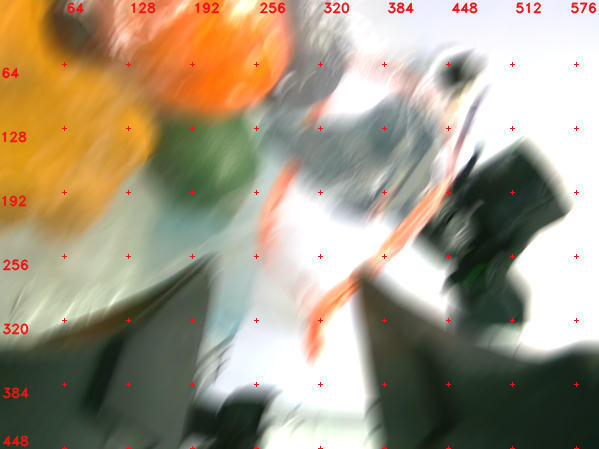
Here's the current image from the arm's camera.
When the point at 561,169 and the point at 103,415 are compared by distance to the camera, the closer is the point at 103,415.
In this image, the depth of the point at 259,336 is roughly 33.3 inches.
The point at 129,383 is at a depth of 3.0 inches.
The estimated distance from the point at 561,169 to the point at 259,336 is 30.5 inches.
